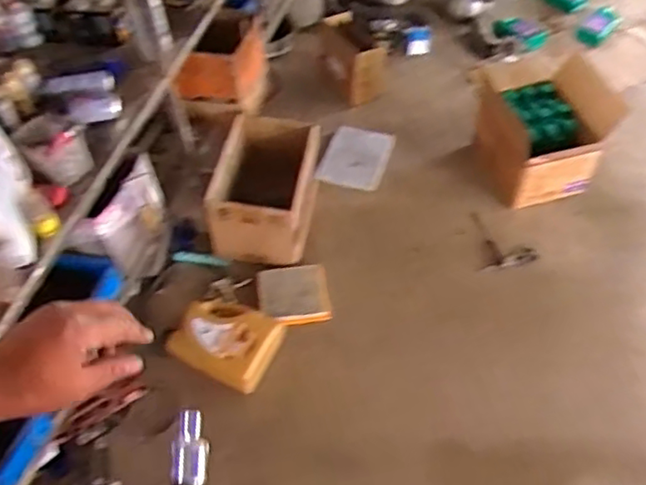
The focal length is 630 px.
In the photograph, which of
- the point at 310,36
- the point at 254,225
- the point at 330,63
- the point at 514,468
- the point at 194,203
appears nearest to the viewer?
the point at 514,468

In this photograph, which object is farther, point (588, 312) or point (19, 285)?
point (588, 312)

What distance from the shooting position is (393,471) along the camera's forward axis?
1648 millimetres

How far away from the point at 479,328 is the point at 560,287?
0.976 feet

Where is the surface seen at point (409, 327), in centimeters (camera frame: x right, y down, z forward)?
(26.3, 25.6, 190.5)

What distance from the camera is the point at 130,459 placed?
1.619m

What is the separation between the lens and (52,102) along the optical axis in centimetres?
156.1

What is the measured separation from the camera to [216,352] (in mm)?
1710

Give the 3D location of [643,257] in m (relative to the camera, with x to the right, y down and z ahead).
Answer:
(1.026, 0.047, 2.012)

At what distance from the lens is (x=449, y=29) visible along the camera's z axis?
2.769 metres

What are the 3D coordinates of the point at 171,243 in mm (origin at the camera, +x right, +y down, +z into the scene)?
(-478, 4, 1992)

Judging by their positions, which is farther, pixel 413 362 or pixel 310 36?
pixel 310 36

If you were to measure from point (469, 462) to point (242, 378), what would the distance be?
63.2 cm

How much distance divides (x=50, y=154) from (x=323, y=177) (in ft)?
3.127

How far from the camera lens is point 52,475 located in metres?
1.561

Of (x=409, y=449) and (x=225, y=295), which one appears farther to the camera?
(x=225, y=295)

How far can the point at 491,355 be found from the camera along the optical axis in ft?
5.953

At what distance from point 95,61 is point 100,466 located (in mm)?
1073

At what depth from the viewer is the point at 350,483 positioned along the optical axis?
162.2 centimetres

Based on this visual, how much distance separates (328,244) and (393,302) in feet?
0.947

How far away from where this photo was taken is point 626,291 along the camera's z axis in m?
1.922

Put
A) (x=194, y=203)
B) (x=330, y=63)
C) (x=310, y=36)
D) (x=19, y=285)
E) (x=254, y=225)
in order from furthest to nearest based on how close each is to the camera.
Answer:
1. (x=310, y=36)
2. (x=330, y=63)
3. (x=194, y=203)
4. (x=254, y=225)
5. (x=19, y=285)

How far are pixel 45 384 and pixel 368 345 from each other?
4.778 ft
